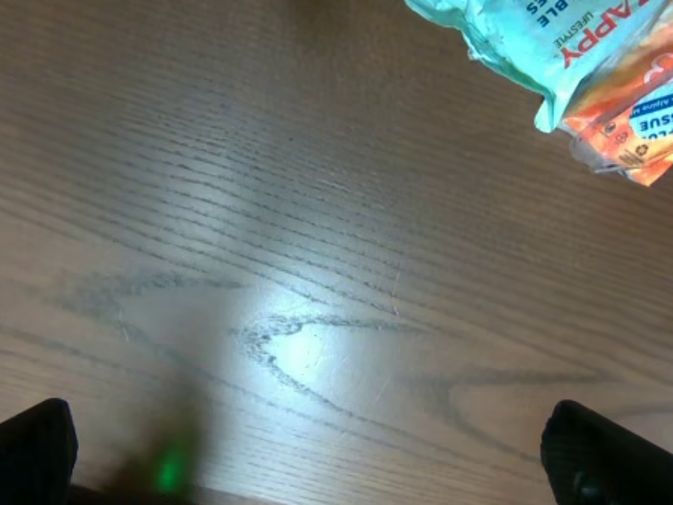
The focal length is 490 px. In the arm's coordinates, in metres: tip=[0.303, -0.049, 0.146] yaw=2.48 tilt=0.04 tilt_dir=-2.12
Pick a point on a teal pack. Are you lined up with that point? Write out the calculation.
Teal pack: pixel (547, 29)
Where the gripper would land: (309, 191)
Gap right in the picture ~ 0.084 m
Gap up in the picture ~ 0.073 m
Picture right, in the arm's axes = (cos(yaw), sin(yaw)) = (cos(2.48), sin(2.48)) = (-0.789, 0.614)
Picture up, in the arm's axes = (-sin(yaw), cos(yaw)) = (-0.614, -0.789)
Move = gap right * picture right + gap up * picture up = 0.084 * (-0.789, 0.614) + 0.073 * (-0.614, -0.789) = (-0.111, -0.006) m
Goal = tip + move = (0.303, -0.049) + (-0.111, -0.006) = (0.192, -0.055) m
Distance to move = sqrt((-0.111)**2 + (-0.006)**2) = 0.111 m
Lined up (within 0.02 m)? 0.111 >= 0.02, so no
